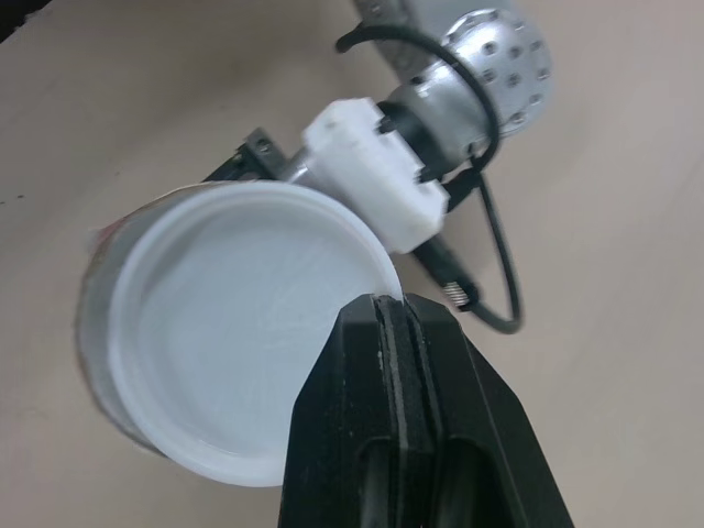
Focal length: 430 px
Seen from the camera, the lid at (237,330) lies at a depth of 10.7 centimeters.
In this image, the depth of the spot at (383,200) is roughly 13.1 centimeters.
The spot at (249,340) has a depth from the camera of 10.7 centimeters.
